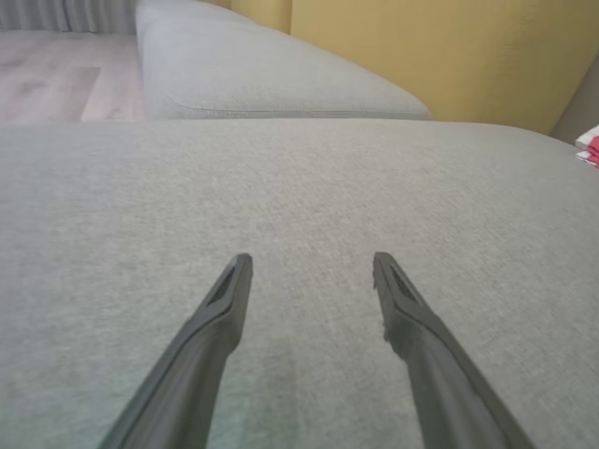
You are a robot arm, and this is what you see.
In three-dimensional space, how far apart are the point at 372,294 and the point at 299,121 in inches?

Close to 9.2 inches.

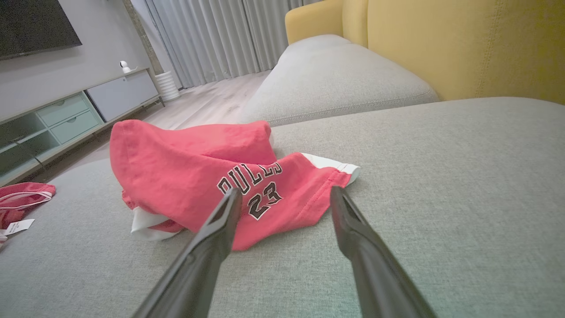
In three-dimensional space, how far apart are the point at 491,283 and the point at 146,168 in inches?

Close to 10.5 inches.

